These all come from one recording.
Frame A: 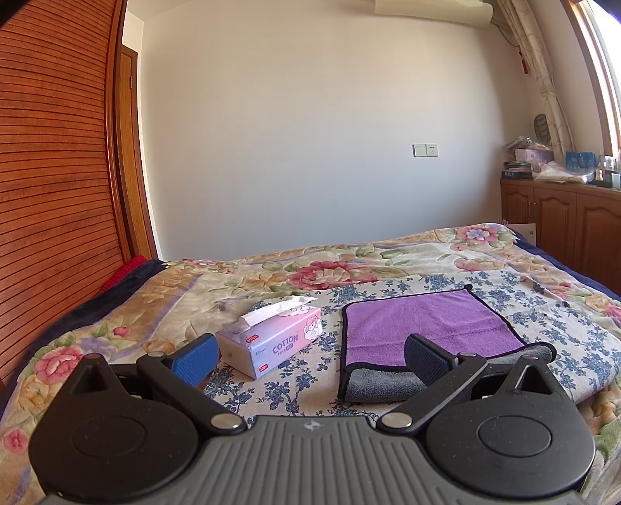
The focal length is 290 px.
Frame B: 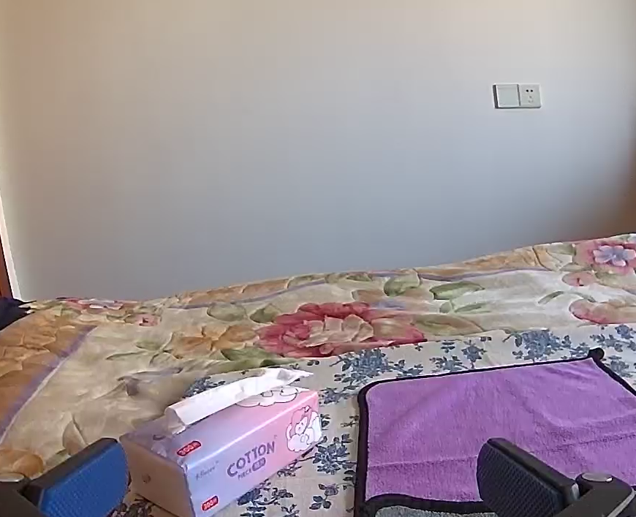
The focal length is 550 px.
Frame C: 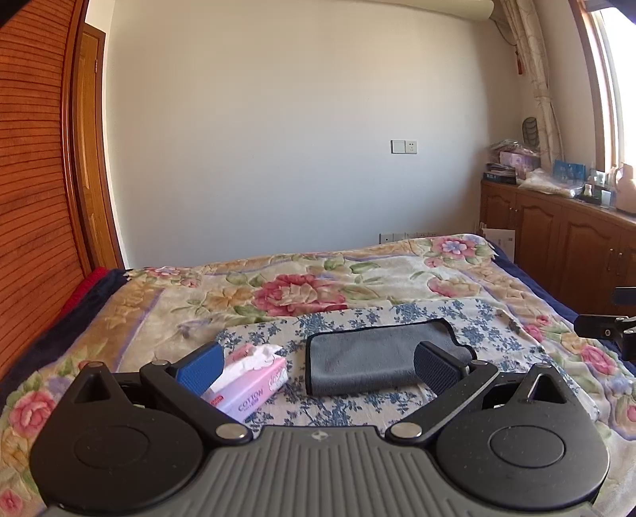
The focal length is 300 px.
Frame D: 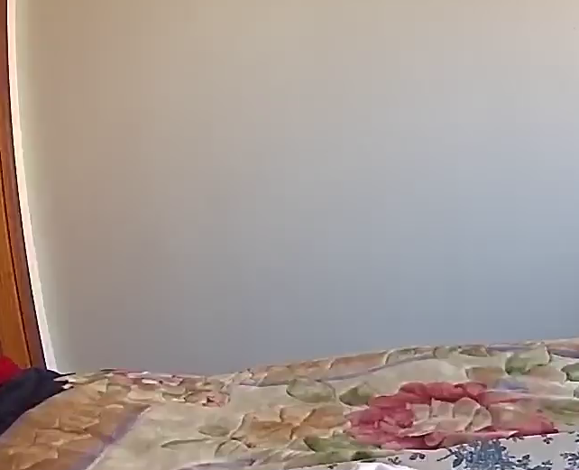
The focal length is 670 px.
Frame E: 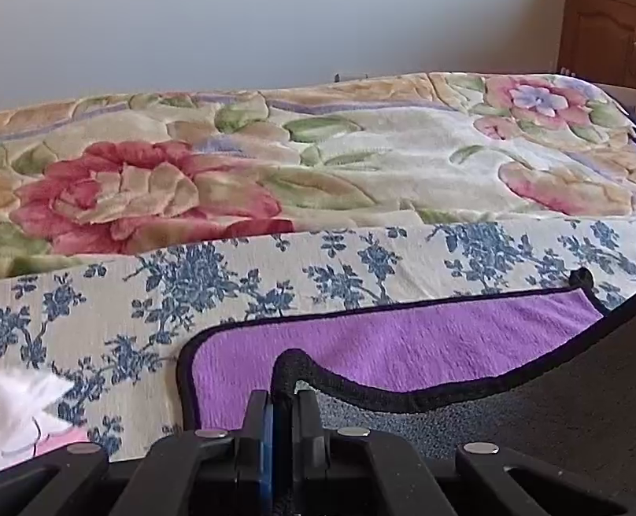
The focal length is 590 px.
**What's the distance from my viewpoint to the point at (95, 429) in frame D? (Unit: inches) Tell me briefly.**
Estimated at 33.2 in.

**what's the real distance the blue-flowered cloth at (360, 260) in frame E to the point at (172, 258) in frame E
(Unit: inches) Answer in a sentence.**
I get 5.3 in.

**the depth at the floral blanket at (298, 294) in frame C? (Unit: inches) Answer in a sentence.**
I'd say 33.5 in.

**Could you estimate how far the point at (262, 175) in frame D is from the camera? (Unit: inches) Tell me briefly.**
Approximately 74.2 in.

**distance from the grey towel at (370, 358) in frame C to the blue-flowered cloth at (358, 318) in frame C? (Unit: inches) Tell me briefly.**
~6.3 in

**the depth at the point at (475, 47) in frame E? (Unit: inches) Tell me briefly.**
64.9 in from the camera.

